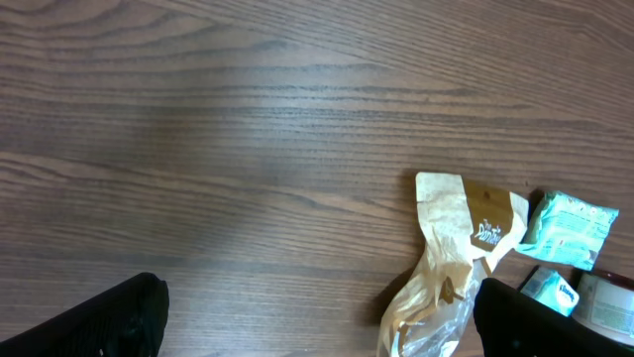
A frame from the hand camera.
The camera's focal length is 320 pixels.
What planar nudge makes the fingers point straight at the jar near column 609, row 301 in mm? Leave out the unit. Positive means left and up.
[-317, -199]
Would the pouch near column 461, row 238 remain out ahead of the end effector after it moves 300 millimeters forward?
no
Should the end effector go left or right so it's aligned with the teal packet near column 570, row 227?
right
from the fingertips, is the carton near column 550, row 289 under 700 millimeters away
yes
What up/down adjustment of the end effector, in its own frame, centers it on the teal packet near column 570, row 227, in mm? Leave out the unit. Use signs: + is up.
-123
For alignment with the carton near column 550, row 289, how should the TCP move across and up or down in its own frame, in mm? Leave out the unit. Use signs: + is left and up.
[-257, -191]
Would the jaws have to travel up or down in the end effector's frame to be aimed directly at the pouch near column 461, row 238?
down
